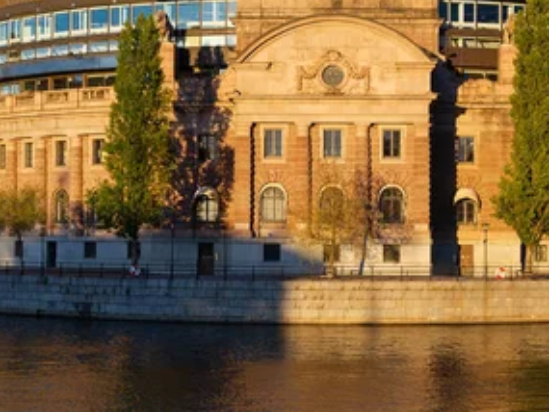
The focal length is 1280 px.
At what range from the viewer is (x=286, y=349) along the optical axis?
210 ft

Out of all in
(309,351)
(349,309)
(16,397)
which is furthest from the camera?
(349,309)

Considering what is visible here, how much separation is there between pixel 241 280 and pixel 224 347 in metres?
12.9

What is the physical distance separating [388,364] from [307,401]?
1116 centimetres

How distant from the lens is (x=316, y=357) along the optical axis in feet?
198

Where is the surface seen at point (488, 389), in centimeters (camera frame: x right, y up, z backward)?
(840, -723, -4967)

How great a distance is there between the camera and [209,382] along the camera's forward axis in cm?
5244

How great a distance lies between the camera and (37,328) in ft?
250

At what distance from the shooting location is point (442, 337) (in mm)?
69198

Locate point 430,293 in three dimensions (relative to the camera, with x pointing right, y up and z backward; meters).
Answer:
(9.31, -5.23, -75.76)

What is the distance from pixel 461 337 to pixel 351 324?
8444 millimetres

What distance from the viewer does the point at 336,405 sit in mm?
46221

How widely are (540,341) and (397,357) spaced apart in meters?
10.1

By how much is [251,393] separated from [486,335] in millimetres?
23881

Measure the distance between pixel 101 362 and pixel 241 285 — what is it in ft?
61.2

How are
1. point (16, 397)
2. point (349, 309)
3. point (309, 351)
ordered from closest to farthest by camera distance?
1. point (16, 397)
2. point (309, 351)
3. point (349, 309)

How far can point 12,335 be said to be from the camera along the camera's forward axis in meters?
72.0

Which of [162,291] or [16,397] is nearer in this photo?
[16,397]

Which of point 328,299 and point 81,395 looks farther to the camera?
point 328,299

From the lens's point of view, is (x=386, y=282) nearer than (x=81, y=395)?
No

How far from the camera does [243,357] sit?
6111cm

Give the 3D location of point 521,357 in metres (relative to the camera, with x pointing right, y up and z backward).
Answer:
(11.68, -7.17, -59.83)

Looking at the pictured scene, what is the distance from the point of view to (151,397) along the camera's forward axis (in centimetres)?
4865
